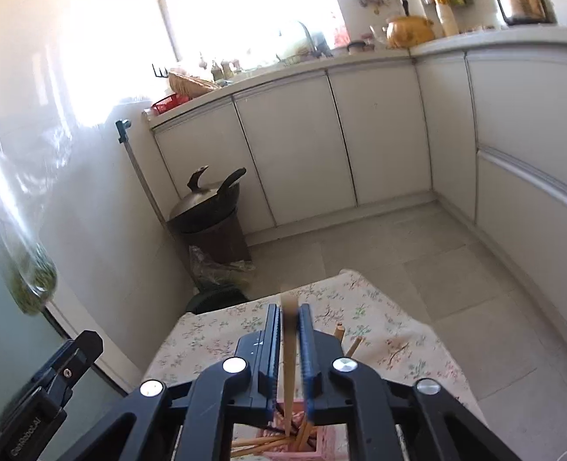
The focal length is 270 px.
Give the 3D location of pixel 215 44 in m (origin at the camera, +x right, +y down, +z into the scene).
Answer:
(-0.443, -1.206, 1.394)

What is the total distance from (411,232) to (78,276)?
1.238 metres

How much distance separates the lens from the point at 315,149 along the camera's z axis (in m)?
1.127

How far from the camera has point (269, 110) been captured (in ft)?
3.442

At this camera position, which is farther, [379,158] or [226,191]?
[379,158]

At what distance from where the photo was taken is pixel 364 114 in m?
1.046

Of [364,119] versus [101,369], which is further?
[364,119]

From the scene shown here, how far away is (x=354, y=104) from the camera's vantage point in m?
1.026

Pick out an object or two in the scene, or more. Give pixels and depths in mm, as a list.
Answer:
- pink basket [308,455]: 203 mm
- wooden chopstick [289,360]: 117 mm

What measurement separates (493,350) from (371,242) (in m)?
0.700

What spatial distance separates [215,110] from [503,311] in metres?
1.304

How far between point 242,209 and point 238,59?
1.005 meters

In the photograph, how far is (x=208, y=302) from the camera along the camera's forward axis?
0.941 m

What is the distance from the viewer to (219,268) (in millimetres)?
1007

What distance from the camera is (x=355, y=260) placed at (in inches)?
41.69

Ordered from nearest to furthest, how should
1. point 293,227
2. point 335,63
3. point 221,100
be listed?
1. point 335,63
2. point 221,100
3. point 293,227

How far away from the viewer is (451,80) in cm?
71.1

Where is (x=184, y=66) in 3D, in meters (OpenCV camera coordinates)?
(-0.626, -1.046, 1.384)
